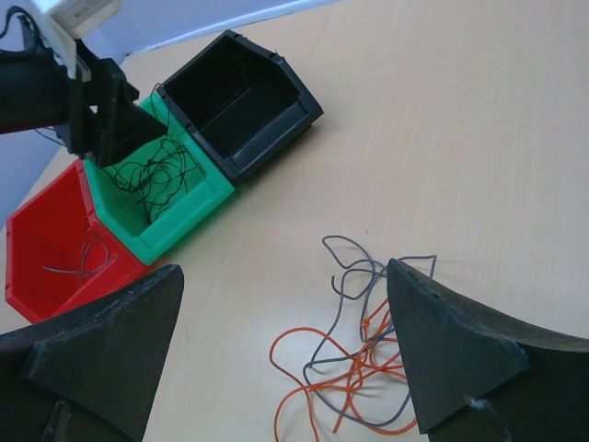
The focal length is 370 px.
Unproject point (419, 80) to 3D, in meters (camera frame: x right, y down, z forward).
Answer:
(0.128, -0.149, 0.376)

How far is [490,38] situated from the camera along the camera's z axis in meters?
0.363

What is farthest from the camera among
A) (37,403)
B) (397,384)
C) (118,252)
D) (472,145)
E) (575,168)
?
(118,252)

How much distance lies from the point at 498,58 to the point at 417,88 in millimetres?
77

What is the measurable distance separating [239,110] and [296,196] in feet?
0.602

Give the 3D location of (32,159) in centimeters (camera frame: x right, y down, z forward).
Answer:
(-50.7, -12.3, 69.2)

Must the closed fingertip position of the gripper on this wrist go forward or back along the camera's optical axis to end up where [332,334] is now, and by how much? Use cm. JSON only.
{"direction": "forward", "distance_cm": 13.0}

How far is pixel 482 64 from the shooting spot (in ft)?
1.147

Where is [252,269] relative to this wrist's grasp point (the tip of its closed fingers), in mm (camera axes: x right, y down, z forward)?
(-36, 24, 196)

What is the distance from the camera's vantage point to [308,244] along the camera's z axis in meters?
0.332

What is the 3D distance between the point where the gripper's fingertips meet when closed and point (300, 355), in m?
0.157

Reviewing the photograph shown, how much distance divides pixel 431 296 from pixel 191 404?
268 millimetres

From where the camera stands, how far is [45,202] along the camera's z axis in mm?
434

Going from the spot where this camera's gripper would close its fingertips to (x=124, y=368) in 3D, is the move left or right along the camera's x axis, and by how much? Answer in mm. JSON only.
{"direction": "left", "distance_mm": 42}

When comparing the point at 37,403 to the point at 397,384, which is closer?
the point at 37,403

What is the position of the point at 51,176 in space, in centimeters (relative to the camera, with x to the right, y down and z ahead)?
(-43.8, -8.5, 64.5)

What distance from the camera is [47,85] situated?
0.890 ft

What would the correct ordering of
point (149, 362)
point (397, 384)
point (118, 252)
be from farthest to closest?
1. point (118, 252)
2. point (397, 384)
3. point (149, 362)

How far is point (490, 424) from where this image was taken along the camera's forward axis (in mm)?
71

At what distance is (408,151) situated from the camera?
336 millimetres

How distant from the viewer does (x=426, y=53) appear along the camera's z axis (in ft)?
1.280

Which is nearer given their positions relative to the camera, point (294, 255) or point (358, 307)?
point (358, 307)

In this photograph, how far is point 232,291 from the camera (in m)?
0.341

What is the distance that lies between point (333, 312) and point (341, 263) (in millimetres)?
42

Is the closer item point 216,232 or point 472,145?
point 472,145

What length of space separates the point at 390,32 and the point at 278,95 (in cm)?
15.5

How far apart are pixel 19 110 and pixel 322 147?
0.856 ft
